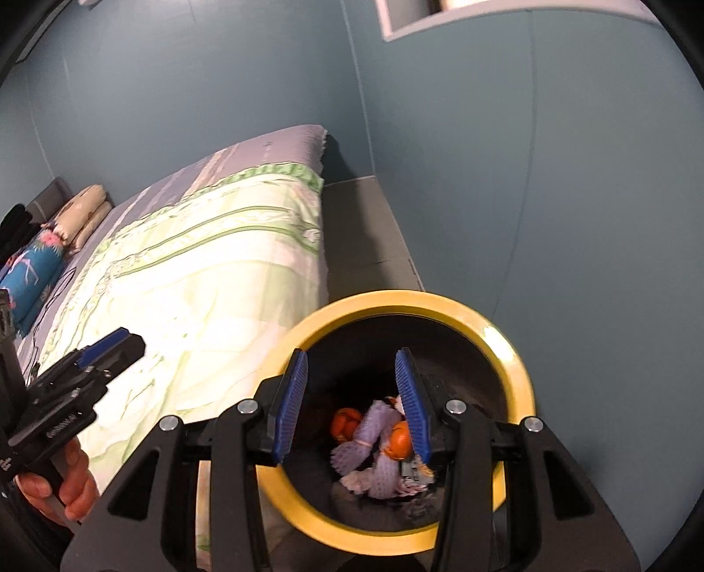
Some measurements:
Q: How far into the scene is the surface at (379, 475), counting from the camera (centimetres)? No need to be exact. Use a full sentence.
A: The depth of the surface at (379, 475) is 31 cm.
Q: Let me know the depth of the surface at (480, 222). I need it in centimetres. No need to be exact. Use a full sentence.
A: The distance from the camera to the surface at (480, 222) is 42 cm.
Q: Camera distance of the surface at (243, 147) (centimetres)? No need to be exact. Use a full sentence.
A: Relative to the camera, the surface at (243, 147) sits at a depth of 128 cm.
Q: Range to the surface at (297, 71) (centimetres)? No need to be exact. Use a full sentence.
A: The range from the camera to the surface at (297, 71) is 118 cm.
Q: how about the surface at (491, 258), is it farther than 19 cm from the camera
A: Yes.
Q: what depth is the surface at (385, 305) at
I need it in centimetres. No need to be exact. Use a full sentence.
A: The distance between the camera and the surface at (385, 305) comes out to 29 cm.
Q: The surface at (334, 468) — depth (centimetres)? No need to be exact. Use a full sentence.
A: From the viewpoint of this photo, the surface at (334, 468) is 32 cm away.
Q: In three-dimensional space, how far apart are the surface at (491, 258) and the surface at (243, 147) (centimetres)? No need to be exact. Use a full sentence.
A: The distance separating the surface at (491, 258) and the surface at (243, 147) is roughly 141 cm.
